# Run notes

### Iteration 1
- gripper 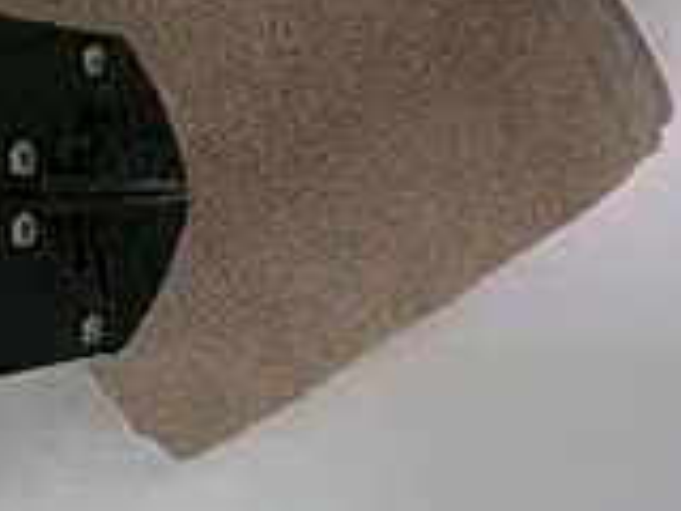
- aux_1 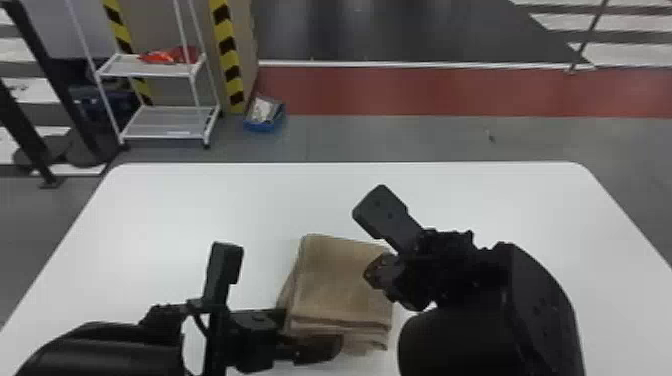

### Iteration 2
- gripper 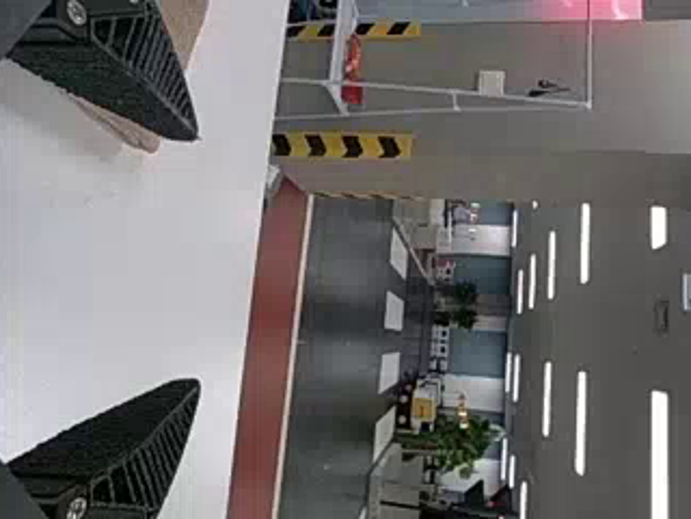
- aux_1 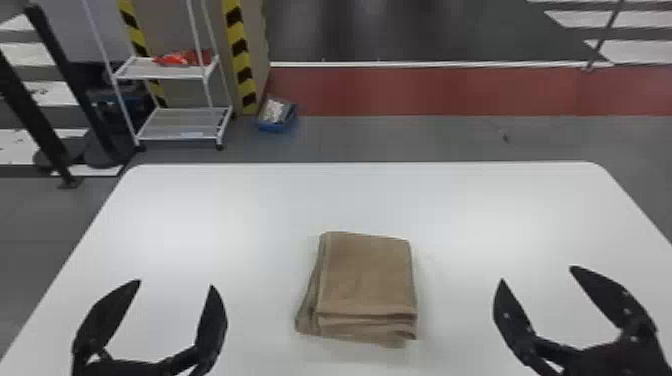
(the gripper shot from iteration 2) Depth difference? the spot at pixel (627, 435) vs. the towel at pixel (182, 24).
389.2 cm

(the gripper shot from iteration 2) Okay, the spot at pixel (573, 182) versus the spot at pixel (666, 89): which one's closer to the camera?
The spot at pixel (666, 89)

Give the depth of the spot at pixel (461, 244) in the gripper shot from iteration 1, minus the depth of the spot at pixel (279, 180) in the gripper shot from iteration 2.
-214.9 cm

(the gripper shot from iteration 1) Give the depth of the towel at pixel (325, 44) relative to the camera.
24.0 cm

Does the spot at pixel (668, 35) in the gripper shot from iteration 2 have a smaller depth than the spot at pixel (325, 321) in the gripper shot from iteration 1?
Nope

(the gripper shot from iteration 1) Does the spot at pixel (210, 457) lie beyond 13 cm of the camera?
Yep

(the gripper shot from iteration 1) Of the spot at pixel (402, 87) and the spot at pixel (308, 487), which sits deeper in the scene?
The spot at pixel (308, 487)

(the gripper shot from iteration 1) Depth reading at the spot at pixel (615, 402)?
35.7 cm

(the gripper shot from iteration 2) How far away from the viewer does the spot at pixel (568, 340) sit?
694.5 cm

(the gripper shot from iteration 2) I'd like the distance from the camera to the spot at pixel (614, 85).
211.5 cm

